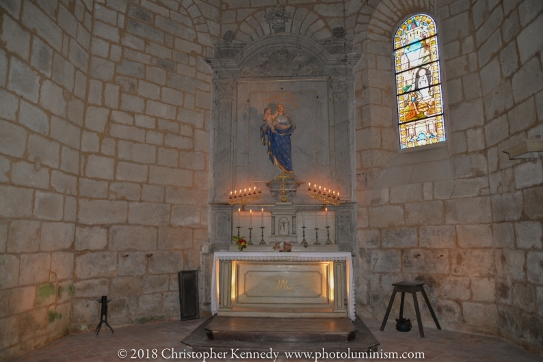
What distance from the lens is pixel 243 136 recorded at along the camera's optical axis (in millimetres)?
7983

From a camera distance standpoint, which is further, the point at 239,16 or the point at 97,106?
the point at 239,16

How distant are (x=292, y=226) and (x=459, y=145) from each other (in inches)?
123

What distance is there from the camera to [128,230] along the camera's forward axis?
21.8 feet

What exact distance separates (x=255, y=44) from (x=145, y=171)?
3470 mm

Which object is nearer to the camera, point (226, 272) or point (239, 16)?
point (226, 272)

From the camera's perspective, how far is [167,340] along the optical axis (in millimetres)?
5461

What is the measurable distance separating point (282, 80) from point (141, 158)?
3.24 meters

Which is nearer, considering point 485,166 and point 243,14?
point 485,166

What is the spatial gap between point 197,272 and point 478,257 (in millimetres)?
4650

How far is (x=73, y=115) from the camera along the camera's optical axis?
6.07 m

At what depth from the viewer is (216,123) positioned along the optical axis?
26.1 feet

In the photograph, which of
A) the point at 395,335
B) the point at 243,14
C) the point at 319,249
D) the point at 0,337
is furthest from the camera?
the point at 243,14

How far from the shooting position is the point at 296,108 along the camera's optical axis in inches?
315

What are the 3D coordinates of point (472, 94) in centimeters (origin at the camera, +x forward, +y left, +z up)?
(617, -314, 135)

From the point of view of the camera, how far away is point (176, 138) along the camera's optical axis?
738 centimetres

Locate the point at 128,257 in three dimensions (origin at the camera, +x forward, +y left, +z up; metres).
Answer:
(6.62, 2.39, -1.28)

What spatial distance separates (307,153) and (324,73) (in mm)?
1701

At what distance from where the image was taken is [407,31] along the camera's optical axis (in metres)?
7.78

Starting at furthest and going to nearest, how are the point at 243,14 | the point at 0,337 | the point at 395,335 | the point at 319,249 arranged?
the point at 243,14, the point at 319,249, the point at 395,335, the point at 0,337

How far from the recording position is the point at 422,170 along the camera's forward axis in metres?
6.84

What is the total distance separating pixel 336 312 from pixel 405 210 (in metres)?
2.29

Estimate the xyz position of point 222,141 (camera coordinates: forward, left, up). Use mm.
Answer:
(7870, 974, 784)
